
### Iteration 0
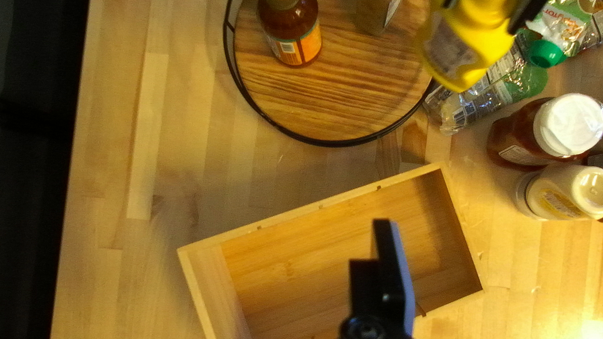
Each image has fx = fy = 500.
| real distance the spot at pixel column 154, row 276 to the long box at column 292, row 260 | 16.3 cm |
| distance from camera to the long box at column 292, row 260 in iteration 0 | 55.9 cm |
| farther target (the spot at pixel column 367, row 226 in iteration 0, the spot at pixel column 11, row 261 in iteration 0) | the spot at pixel column 11, row 261 in iteration 0 |

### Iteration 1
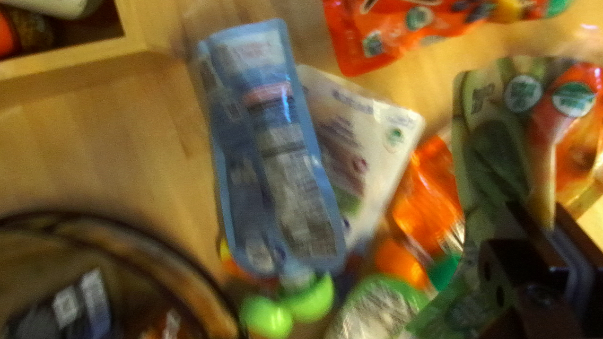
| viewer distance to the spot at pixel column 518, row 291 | 11.3 cm |

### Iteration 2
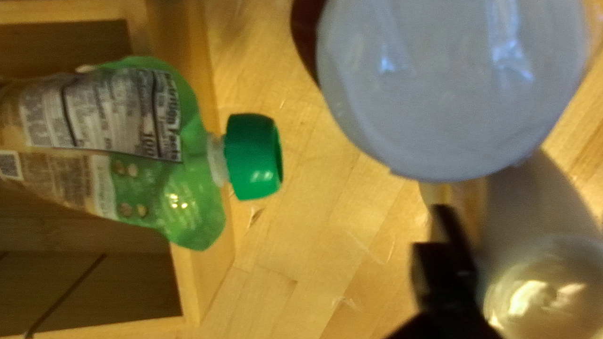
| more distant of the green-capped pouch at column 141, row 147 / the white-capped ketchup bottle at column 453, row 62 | the green-capped pouch |

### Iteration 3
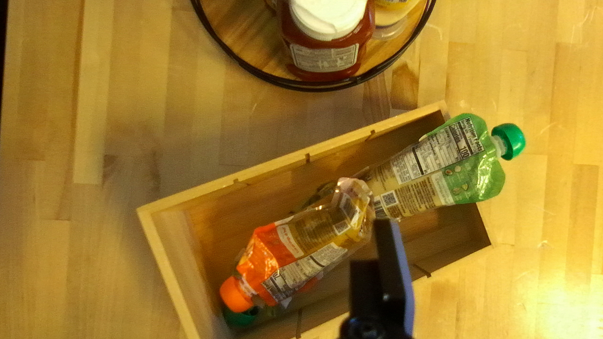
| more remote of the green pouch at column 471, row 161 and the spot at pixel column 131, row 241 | the spot at pixel column 131, row 241 |
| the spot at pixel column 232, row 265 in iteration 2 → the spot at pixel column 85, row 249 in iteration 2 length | 8.5 cm |
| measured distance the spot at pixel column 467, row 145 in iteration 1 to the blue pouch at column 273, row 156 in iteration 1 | 10.7 cm |
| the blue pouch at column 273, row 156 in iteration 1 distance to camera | 24.7 cm |
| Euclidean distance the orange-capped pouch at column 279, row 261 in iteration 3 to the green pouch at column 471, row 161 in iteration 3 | 19.1 cm |
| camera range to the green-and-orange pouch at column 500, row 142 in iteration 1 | 15.4 cm |
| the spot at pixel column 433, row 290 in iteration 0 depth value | 53.6 cm |
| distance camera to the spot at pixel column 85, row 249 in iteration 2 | 29.5 cm |
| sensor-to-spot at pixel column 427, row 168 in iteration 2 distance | 10.3 cm |
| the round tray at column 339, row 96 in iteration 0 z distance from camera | 55.6 cm |
